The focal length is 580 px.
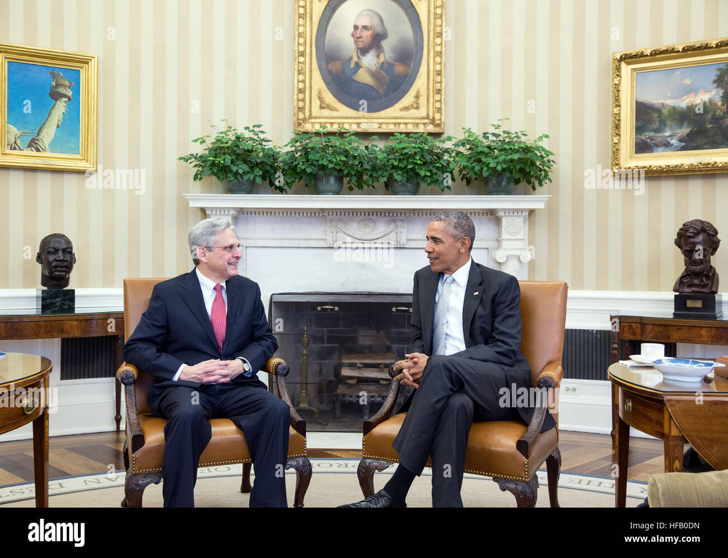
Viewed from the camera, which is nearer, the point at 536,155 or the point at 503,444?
the point at 503,444

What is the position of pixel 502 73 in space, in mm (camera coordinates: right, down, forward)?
(1174, -1745, 4938)

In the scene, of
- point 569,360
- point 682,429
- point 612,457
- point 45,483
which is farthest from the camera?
point 569,360

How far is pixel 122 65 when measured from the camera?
4.88 m

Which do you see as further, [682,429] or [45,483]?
[45,483]

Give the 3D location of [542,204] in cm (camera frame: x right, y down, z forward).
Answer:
(142, -59, 461)

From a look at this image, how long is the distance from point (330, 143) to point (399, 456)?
2.79 m

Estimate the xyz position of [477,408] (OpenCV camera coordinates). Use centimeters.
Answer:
(53, 60, 268)

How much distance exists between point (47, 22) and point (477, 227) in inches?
154

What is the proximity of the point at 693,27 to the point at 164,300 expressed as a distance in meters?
4.53

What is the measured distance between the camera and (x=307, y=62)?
4.92 meters

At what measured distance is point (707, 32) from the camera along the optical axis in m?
4.59

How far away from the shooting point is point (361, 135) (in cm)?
499

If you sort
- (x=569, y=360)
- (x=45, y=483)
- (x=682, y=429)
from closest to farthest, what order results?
(x=682, y=429) → (x=45, y=483) → (x=569, y=360)

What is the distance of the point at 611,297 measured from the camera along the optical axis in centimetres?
473

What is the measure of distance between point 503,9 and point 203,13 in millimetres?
2550

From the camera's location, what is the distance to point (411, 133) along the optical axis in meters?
4.84

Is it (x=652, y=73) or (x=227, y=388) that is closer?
(x=227, y=388)

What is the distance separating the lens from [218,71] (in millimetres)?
4965

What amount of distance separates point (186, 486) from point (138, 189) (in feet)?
10.6

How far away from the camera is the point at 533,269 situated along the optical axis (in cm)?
494

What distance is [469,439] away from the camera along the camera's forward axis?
253 centimetres

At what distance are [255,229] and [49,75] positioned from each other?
205cm
